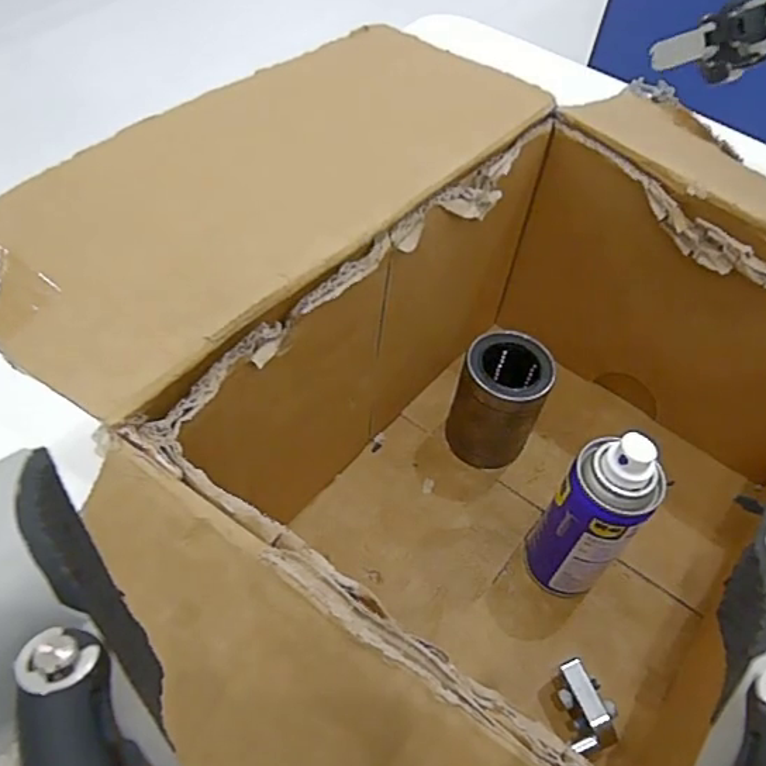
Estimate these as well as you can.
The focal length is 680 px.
<question>Suppose the small metal block at (589, 701) moved straight down the image without any sideways drift. Would it end up in the right half of the frame?</question>
<answer>yes</answer>
<question>Reading the photo as a north-up map, which of the dark cylinder at (500, 399) or the small metal block at (589, 701) would you reach first when walking in from its northern edge?</question>
<answer>the dark cylinder</answer>
